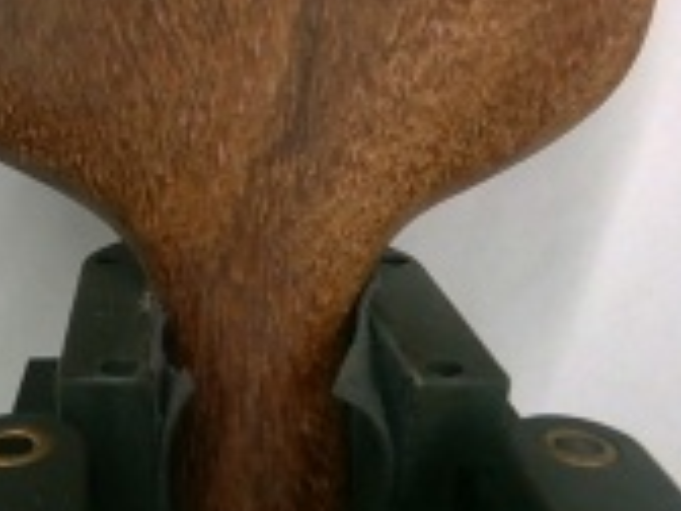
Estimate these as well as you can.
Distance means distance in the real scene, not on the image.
Euclidean the point at (152, 34)–the point at (91, 66) - 0.6 cm
proximity winner the point at (91, 66) vs the point at (504, 306) - the point at (91, 66)
measured distance the point at (646, 277) to the point at (557, 208) - 1.7 cm
less depth (the point at (285, 496) vs the point at (646, 277)) - the point at (285, 496)
the point at (557, 208) range from camera - 13.9 cm
